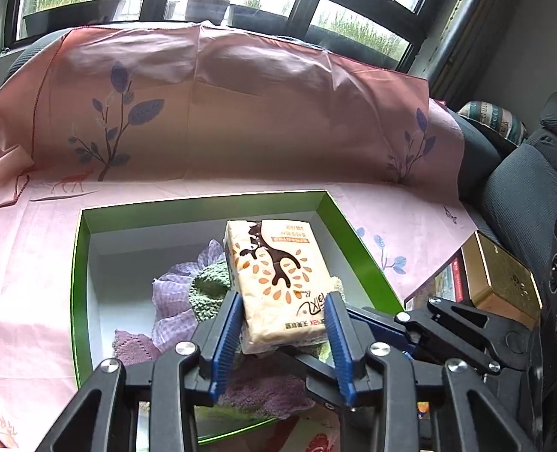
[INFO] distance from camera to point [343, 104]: 17.4 inches
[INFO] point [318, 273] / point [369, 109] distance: 17.7 inches
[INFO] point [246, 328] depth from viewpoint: 4.4 inches
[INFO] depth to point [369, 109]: 18.4 inches
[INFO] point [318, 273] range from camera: 5.4 inches
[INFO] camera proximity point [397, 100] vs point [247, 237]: Point [247, 237]
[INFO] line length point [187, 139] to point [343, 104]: 11.2 inches
